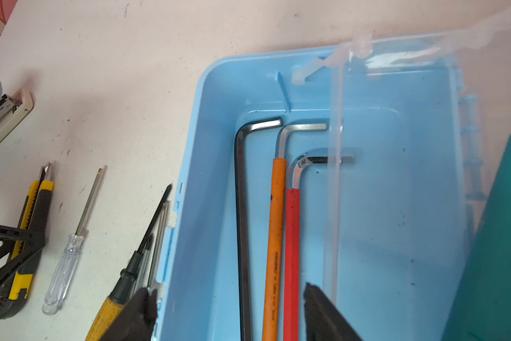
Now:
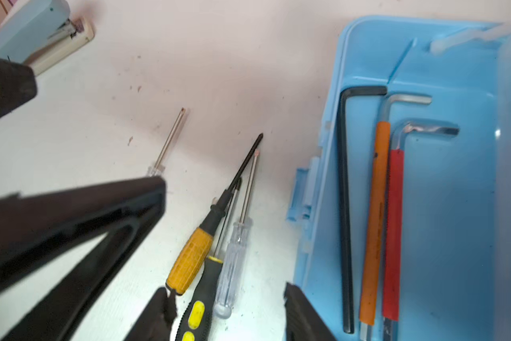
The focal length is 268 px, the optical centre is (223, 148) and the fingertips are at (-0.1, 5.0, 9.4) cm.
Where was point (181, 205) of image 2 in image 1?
[101, 271]
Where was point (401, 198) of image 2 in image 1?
[299, 244]
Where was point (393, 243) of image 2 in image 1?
[289, 299]
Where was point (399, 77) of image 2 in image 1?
[295, 104]
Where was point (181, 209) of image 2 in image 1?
[100, 275]
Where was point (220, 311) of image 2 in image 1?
out of view
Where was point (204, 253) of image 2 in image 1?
[112, 325]
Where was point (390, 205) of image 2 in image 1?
[286, 254]
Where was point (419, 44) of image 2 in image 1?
[285, 76]
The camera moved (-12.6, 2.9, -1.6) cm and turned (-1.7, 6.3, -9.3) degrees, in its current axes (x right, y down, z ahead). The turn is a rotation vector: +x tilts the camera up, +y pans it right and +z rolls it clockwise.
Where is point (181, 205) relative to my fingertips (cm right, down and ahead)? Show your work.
In image 1: (101, 271)
Lens distortion: small
Without the rotation = (101, 271) rotated by (1.7, -6.3, 9.3) degrees = (46, 244)
Shift in x = 46 - 181 = -135 px
Pixels from centre = 46 - 223 = -177 px
Depth = (focal length × move right - pixels from centre × move ahead) / shift = (268 × (-12.6) - (-177) × (-1.6)) / (-135) = (-3376.8 - 283.2) / (-135) = -3660 / (-135) = 27.1 cm
Right of the camera ≈ -4.2 cm
Down from the camera ≈ 5.4 cm
From the fingertips = (right, down, depth) - fingertips = (-4.2, 5.4, 27.1) - (-0.1, 5.0, 9.4) = (-4.1, 0.4, 17.7) cm
If I closed now, would that point be between the fingertips? no
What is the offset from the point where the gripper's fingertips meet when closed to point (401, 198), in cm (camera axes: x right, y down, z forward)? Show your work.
In image 1: (299, 244)
Lens distortion: small
Without the rotation = (299, 244) rotated by (1.7, -6.3, 9.3) degrees = (252, 242)
Shift in x = 252 - 401 = -149 px
Pixels from centre = 252 - 223 = 29 px
Depth = (focal length × move right - pixels from centre × move ahead) / shift = (268 × (-12.6) - 29 × (-1.6)) / (-149) = (-3376.8 - (-46.4)) / (-149) = -3330.4 / (-149) = 22.4 cm
Right of the camera ≈ 15.0 cm
Down from the camera ≈ 3.9 cm
From the fingertips = (right, down, depth) - fingertips = (15.0, 3.9, 22.4) - (-0.1, 5.0, 9.4) = (15.1, -1.1, 13.0) cm
If I closed now, would that point be between the fingertips? no
